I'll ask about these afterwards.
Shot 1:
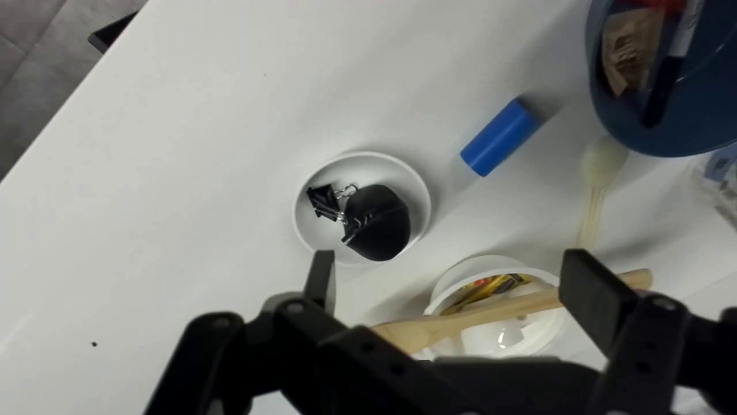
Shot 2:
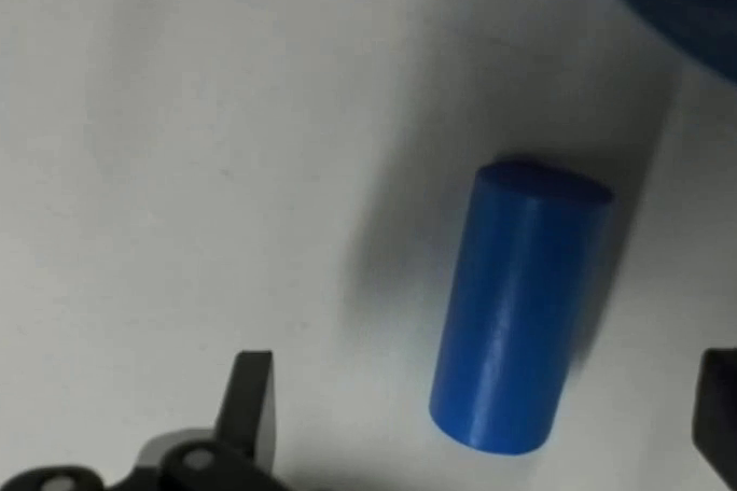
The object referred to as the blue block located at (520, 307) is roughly 6.4 cm long.
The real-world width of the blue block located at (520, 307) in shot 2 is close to 2.9 cm.
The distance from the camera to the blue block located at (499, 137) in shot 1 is 32.6 cm.
